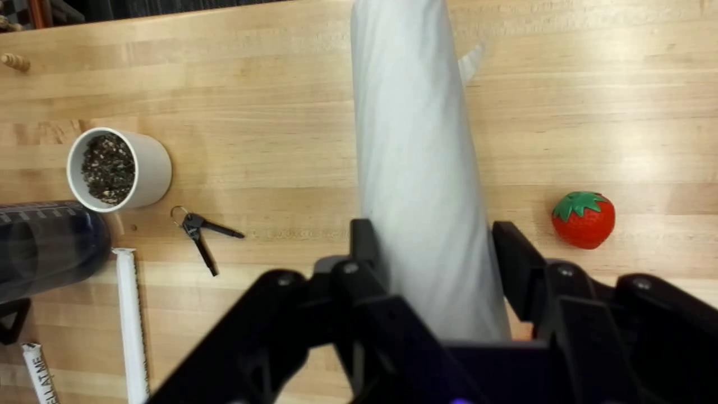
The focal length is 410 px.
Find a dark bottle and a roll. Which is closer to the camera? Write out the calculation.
Dark bottle: at (53, 232), depth ≈ 39.1 cm
Roll: at (419, 191), depth ≈ 15.2 cm
Comparison: 15.2 < 39.1
Closer: roll
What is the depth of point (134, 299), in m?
0.446
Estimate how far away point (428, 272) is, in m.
0.142
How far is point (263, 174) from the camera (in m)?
0.414
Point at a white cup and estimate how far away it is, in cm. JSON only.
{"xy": [153, 164], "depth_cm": 40.1}
